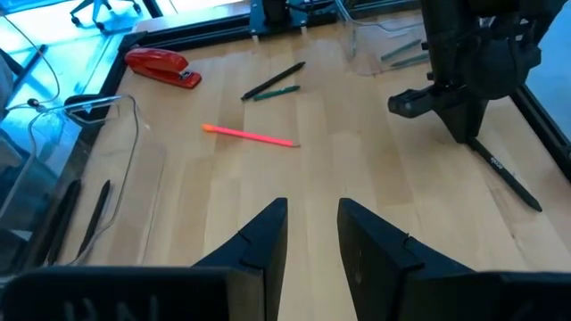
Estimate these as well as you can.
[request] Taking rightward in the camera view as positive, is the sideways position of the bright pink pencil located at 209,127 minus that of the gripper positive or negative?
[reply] negative
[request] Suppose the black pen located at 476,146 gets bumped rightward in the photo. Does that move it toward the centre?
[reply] no
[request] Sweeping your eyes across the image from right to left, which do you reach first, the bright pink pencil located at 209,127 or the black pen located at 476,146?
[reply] the black pen
